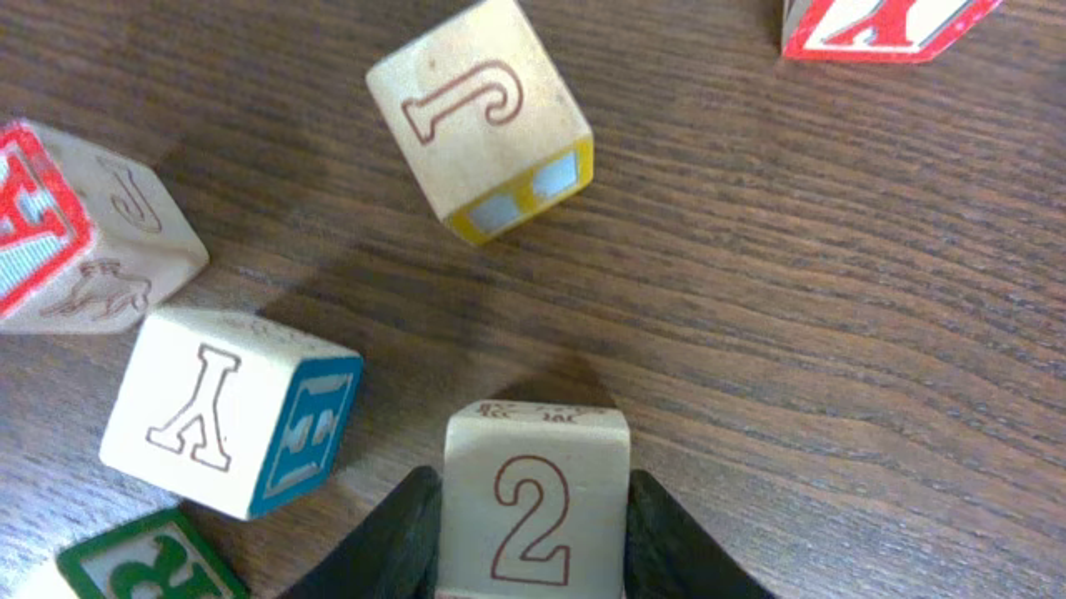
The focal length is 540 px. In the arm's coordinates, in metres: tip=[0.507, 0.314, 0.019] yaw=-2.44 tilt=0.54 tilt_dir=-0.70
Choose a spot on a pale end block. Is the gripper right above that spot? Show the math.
Pale end block: at (535, 455)
Going straight down, the gripper lands at: (527, 495)
Gap right in the picture ~ 0.002 m
Gap up in the picture ~ 0.009 m
Picture right, in the arm's axes = (cos(yaw), sin(yaw)) = (cos(-2.44), sin(-2.44)) = (-0.764, -0.645)
Picture up, in the arm's axes = (-sin(yaw), cos(yaw)) = (0.645, -0.764)
Move = gap right * picture right + gap up * picture up = 0.002 * (-0.764, -0.645) + 0.009 * (0.645, -0.764) = (0.004, -0.008) m
New position = tip + move = (0.507, 0.314) + (0.004, -0.008) = (0.511, 0.306) m
Length of the move = sqrt(0.004**2 + (-0.008)**2) = 0.009 m
Lined up (within 0.02 m)? 0.009 < 0.02, so yes
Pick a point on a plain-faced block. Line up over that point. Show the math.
Plain-faced block: at (487, 122)
Going straight down, the gripper lands at: (527, 495)
Gap right in the picture ~ -0.006 m
Gap up in the picture ~ 0.065 m
Picture right, in the arm's axes = (cos(yaw), sin(yaw)) = (cos(-2.44), sin(-2.44)) = (-0.764, -0.645)
Picture up, in the arm's axes = (-sin(yaw), cos(yaw)) = (0.645, -0.764)
Move = gap right * picture right + gap up * picture up = -0.006 * (-0.764, -0.645) + 0.065 * (0.645, -0.764) = (0.047, -0.046) m
New position = tip + move = (0.507, 0.314) + (0.047, -0.046) = (0.554, 0.268) m
Length of the move = sqrt(0.047**2 + (-0.046)**2) = 0.066 m
Already lined up (within 0.02 m)? 0.066 >= 0.02, so no
